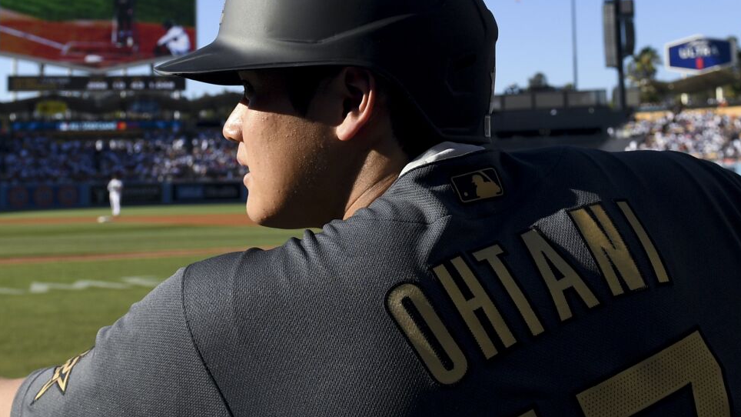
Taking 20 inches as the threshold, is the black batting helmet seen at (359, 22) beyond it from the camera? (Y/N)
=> Y.
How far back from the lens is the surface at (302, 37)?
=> About 99 centimetres.
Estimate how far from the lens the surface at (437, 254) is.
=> About 82 centimetres.
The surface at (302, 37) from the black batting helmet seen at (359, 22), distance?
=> About 5 centimetres.
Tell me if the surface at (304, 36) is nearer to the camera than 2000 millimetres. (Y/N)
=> Y.
